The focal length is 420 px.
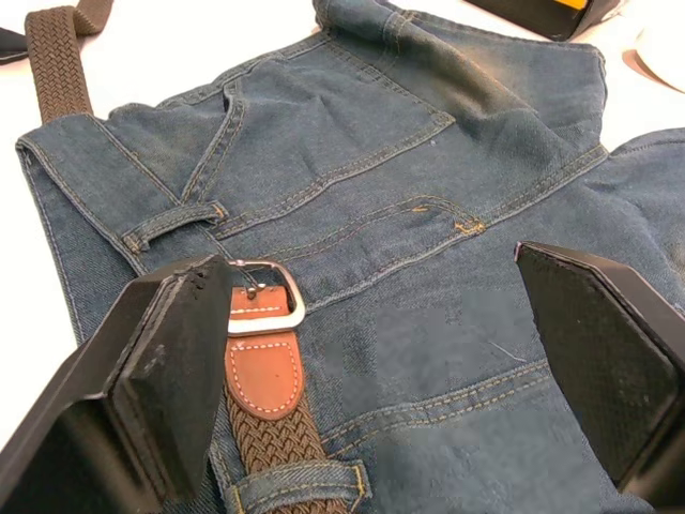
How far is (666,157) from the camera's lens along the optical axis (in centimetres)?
30.6

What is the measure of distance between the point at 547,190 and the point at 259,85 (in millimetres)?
225

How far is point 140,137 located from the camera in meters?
0.267

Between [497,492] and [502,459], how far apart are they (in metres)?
0.013

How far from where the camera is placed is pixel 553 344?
0.289 feet

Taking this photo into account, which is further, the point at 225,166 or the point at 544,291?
the point at 225,166

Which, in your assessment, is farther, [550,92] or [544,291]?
[550,92]

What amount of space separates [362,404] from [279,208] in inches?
4.82

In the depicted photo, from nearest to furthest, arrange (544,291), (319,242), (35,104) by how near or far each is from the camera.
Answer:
(544,291), (319,242), (35,104)

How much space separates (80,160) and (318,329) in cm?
17.4

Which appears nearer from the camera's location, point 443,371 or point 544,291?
point 544,291

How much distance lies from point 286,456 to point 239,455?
0.056ft

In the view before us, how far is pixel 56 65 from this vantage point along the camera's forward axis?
323mm

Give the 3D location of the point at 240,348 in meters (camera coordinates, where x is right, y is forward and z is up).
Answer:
(-0.042, 0.172, -0.038)

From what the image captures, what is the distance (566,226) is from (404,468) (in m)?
0.173

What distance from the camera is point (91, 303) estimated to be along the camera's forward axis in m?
0.201

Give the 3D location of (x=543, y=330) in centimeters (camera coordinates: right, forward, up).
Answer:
(4.4, 9.3, -1.7)

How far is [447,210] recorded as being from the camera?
0.843ft

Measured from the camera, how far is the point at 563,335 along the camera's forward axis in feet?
0.276

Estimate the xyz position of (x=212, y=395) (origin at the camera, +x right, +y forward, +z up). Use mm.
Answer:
(-25, 80, -27)

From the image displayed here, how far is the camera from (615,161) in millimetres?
294

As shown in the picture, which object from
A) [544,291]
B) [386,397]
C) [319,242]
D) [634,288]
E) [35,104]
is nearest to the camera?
[634,288]

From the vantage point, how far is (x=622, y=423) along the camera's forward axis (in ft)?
0.220
